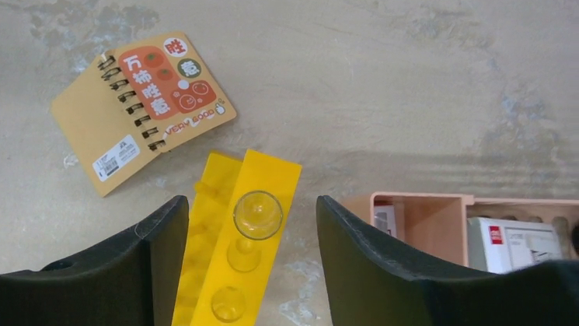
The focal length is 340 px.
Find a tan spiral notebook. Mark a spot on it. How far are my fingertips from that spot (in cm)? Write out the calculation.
Where the fingertips would meet: pixel (252, 202), depth ≈ 15.0 cm
Tan spiral notebook: pixel (145, 100), depth ≈ 28.9 cm
Ahead = object depth − fingertip depth = 28.9 − 15.0 = 13.9 cm
Right of the fingertips ≈ -9.3 cm
Down from the fingertips ≈ -7.3 cm
Straight-line distance = √(ahead² + right² + down²) = √(13.9² + (-9.3)² + (-7.3)²) = 18.2 cm
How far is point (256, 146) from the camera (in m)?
0.316
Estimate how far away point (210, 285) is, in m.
0.211
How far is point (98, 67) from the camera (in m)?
0.292
